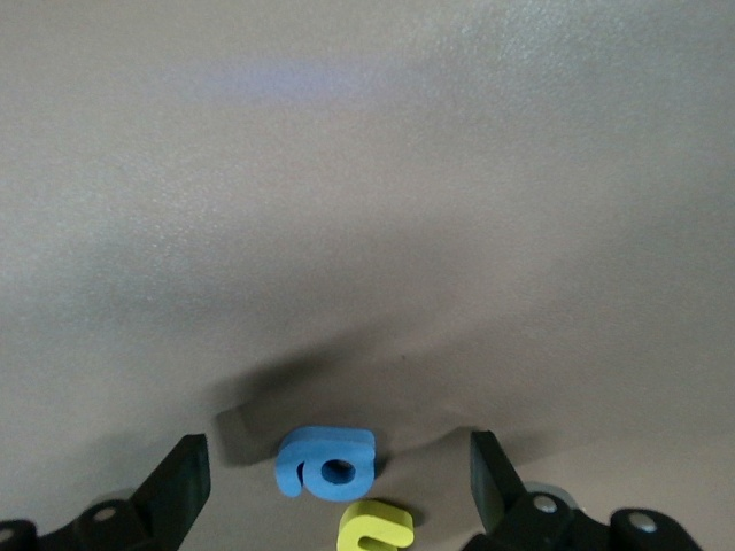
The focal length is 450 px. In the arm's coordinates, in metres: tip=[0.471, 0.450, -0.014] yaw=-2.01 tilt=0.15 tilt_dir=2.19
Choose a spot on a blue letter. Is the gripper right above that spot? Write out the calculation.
Blue letter: pixel (327, 463)
Going straight down, the gripper lands at: (340, 439)
Offset right in the image ~ -0.003 m
Offset up in the image ~ 0.000 m
Image right, in the arm's axes = (cos(yaw), sin(yaw)) = (cos(-2.01), sin(-2.01)) = (-0.425, -0.905)
Image up, in the arm's axes = (-sin(yaw), cos(yaw)) = (0.905, -0.425)
Move = offset right * image right + offset up * image up = -0.003 * (-0.425, -0.905) + 0.000 * (0.905, -0.425) = (0.001, 0.003) m
New position = tip + move = (0.471, 0.450) + (0.001, 0.003) = (0.472, 0.453) m
Length of the move = sqrt(0.001**2 + 0.003**2) = 0.003 m
Lined up (within 0.02 m)? 0.003 < 0.02, so yes
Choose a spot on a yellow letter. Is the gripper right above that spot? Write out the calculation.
Yellow letter: pixel (374, 527)
Going straight down, the gripper lands at: (340, 439)
Offset right in the image ~ 0.012 m
Offset up in the image ~ -0.022 m
Image right, in the arm's axes = (cos(yaw), sin(yaw)) = (cos(-2.01), sin(-2.01)) = (-0.425, -0.905)
Image up, in the arm's axes = (-sin(yaw), cos(yaw)) = (0.905, -0.425)
Move = offset right * image right + offset up * image up = 0.012 * (-0.425, -0.905) + (-0.022) * (0.905, -0.425) = (-0.025, -0.002) m
New position = tip + move = (0.471, 0.450) + (-0.025, -0.002) = (0.446, 0.448) m
Length of the move = sqrt((-0.025)**2 + (-0.002)**2) = 0.025 m
Lined up (within 0.02 m)? 0.025 >= 0.02, so no
